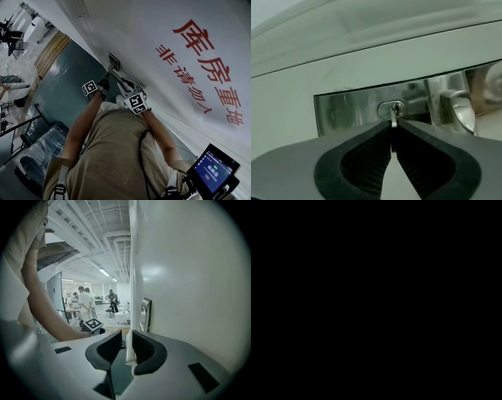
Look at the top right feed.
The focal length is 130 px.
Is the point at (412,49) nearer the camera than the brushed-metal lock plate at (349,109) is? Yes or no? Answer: yes
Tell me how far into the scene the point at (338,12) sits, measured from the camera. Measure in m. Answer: 0.176
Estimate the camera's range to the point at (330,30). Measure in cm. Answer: 19.1
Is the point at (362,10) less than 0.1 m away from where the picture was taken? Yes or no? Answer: no
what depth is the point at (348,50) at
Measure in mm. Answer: 199
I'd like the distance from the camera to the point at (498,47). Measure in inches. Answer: 5.4
